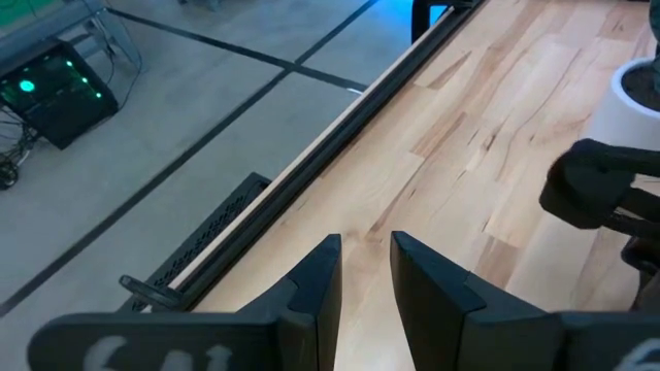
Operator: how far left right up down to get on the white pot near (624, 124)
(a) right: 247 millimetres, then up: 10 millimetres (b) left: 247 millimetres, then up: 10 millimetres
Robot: a
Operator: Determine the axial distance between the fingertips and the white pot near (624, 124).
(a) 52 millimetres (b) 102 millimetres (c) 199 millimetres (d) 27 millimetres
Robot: c
